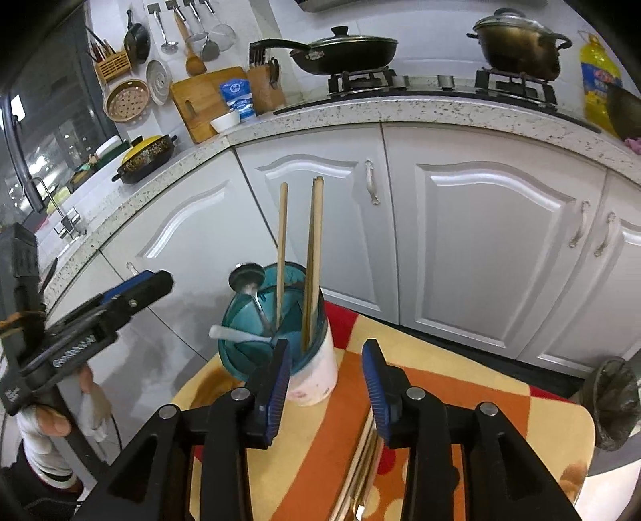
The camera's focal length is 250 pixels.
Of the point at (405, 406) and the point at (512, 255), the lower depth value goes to the point at (405, 406).
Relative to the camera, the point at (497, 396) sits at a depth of 21.8 centimeters.
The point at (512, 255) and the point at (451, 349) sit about 43.9 centimeters from each other.
